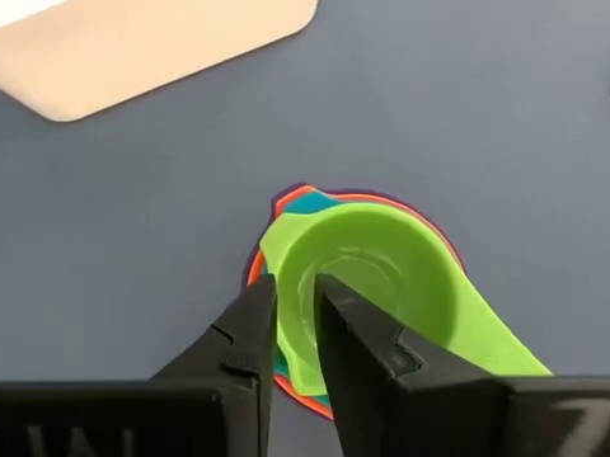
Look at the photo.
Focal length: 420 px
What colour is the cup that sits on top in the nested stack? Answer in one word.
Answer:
Green
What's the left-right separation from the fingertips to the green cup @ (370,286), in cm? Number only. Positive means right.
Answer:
+2.8
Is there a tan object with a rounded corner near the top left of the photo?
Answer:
Yes, a tan object with a rounded corner is at the top left.
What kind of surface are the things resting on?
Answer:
They are resting on a plain, dark grey surface.
